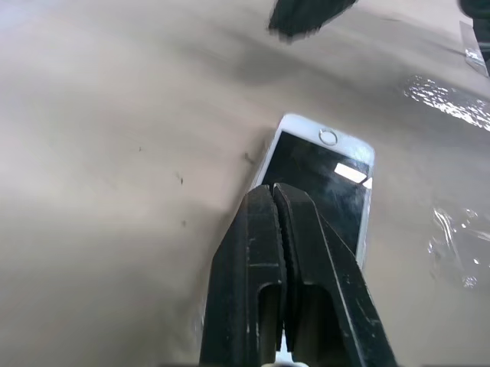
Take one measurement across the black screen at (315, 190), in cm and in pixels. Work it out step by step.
Actual size ≈ 4.8 cm
Edge pixels: (266, 171), (362, 209)
Size in the image = √((362 - 266)² + (209 - 171)²) = 103 px
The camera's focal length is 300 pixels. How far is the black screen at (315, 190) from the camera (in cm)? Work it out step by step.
Distance = focal length · actual size / size in the image = 300 · 4.8 / 103 = 14.0 cm
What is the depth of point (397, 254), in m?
0.143
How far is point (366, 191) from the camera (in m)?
0.146
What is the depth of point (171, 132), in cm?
16.1
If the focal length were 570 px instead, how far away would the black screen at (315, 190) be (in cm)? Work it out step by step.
Distance = focal length · actual size / size in the image = 570 · 4.8 / 103 = 26.6 cm
